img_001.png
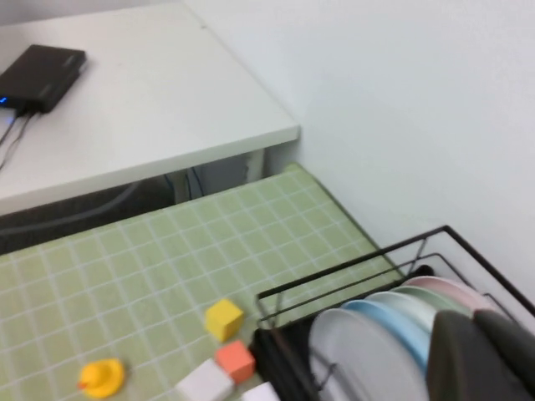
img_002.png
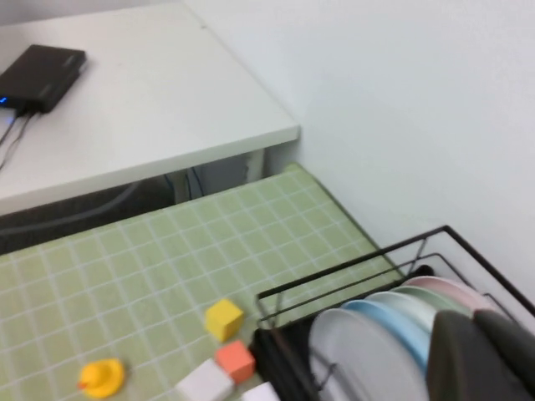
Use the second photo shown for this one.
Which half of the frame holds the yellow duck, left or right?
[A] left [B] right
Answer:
A
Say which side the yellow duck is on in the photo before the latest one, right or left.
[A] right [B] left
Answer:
B
